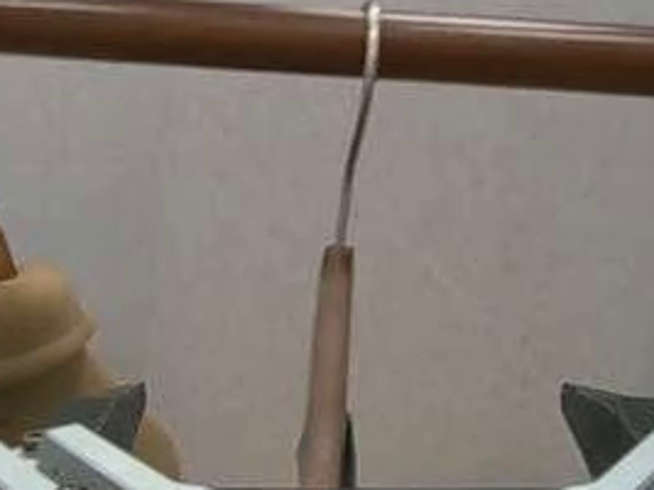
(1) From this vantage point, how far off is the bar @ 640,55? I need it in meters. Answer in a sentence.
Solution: The bar @ 640,55 has a depth from the camera of 0.3m.
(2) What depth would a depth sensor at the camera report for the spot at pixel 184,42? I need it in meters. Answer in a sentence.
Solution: Along the camera's viewing axis, the spot at pixel 184,42 is 0.4m out.
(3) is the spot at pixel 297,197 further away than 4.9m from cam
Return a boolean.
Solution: false
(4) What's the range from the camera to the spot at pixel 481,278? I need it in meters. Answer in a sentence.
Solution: The spot at pixel 481,278 sits 2.1m from the camera.
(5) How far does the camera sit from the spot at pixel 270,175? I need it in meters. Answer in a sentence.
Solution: The picture puts the spot at pixel 270,175 at a depth of 2.0m.
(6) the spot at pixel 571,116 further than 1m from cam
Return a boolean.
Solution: true
